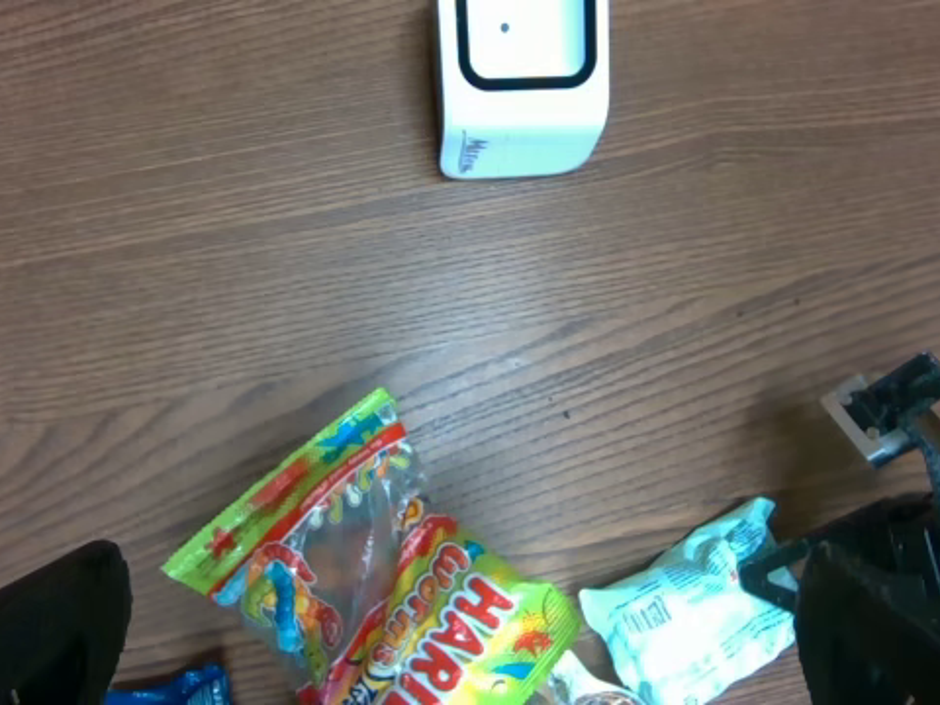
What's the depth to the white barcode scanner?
~32.3 cm
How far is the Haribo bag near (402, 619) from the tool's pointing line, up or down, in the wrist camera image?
Down: 16.7 cm
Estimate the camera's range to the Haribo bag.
~29.4 cm
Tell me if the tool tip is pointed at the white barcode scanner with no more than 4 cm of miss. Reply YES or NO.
NO
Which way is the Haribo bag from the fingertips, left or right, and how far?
Left: 2.4 cm
